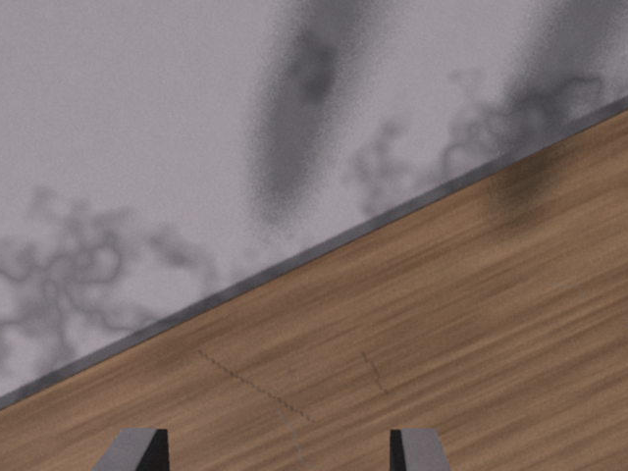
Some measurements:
Prompt: Work out how far the spot at pixel (333, 189) is from the camera's viewpoint. Use mm.
Response: 143 mm

Prompt: Estimate the distance from the camera to the spot at pixel (481, 293). Use mm.
Response: 145 mm

Prompt: Checking: how far is the spot at pixel (347, 133) from my camera right now? Use mm.
Response: 141 mm

Prompt: Where along the depth axis is the spot at pixel (457, 5), counting from the camera? Use mm.
Response: 135 mm

Prompt: What distance separates the spot at pixel (444, 63) from the camera? Use mm.
Response: 137 mm

Prompt: What's the range from the camera to the spot at pixel (231, 118)? Use mm.
Response: 140 mm

Prompt: how far away is the spot at pixel (180, 228) from the camera in this shot
Use mm.
Response: 145 mm

